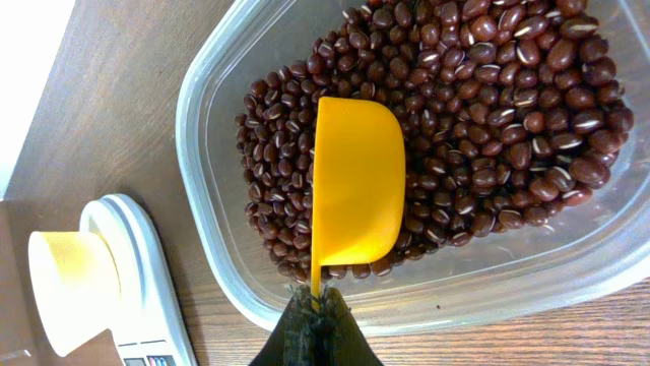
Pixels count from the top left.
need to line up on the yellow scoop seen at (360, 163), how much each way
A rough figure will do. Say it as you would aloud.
One centimetre right and three centimetres up.

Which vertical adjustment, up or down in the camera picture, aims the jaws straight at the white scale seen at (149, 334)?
Down.

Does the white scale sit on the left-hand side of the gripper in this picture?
Yes.

